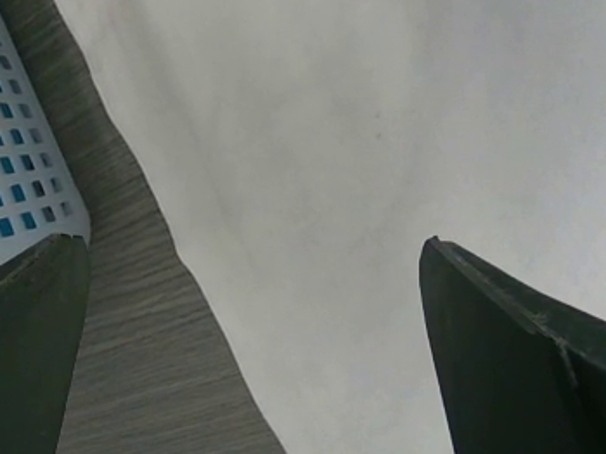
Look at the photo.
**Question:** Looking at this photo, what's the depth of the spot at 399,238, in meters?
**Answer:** 0.237 meters

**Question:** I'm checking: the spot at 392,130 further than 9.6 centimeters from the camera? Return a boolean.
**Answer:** true

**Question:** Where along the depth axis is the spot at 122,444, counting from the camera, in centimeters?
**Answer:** 30.9 centimeters

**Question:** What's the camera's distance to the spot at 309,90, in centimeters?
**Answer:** 23.6 centimeters

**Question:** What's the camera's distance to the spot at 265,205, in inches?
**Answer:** 10.0 inches

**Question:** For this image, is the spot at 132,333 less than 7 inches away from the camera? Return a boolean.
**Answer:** false

